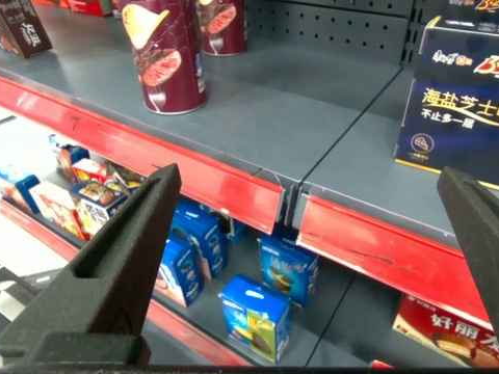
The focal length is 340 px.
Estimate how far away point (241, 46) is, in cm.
49.0
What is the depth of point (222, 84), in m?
0.415
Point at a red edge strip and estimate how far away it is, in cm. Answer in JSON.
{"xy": [175, 325], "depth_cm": 64.8}
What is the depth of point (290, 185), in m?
0.278
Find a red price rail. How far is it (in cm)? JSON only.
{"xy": [370, 219], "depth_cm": 25.2}
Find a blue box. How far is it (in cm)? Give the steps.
Location: (255, 305)
Endpoints: (221, 298), (289, 334)
Apparent span = sqrt((289 - 221)**2 + (334 - 298)**2) = 77 px
True span ~ 12.7 cm
Depth = focal length * true span / apparent span = 340 * 12.7 / 77 = 56.1 cm
